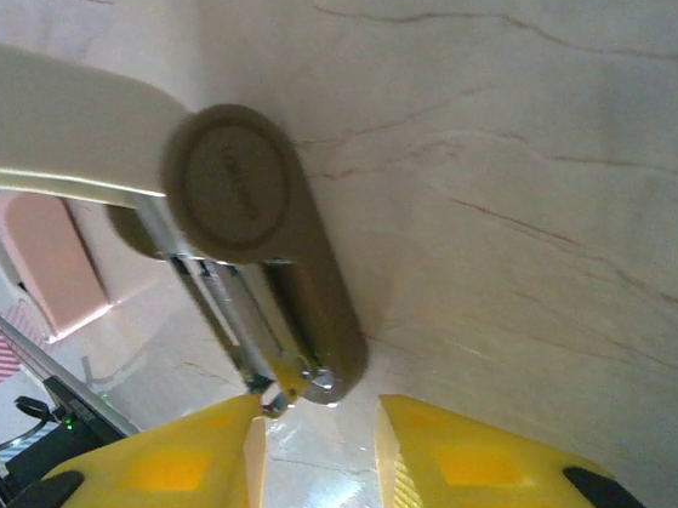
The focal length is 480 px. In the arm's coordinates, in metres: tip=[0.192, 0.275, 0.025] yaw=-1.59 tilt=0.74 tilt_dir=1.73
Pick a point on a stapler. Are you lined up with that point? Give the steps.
Stapler: pixel (280, 300)
Going straight down, the gripper lands at: (341, 397)
Gap right in the picture ≈ -0.012 m
Gap up in the picture ≈ 0.022 m
Picture right, in the arm's axes = (cos(yaw), sin(yaw)) = (cos(-1.59), sin(-1.59)) = (-0.019, -1.000)
Picture up, in the arm's axes = (-sin(yaw), cos(yaw)) = (1.000, -0.019)
Move = gap right * picture right + gap up * picture up = -0.012 * (-0.019, -1.000) + 0.022 * (1.000, -0.019) = (0.022, 0.012) m
New position = tip + move = (0.192, 0.275) + (0.022, 0.012) = (0.214, 0.287) m
Length of the move = sqrt(0.022^2 + 0.012^2) = 0.025 m
Lined up (within 0.02 m)? 0.025 >= 0.02, so no
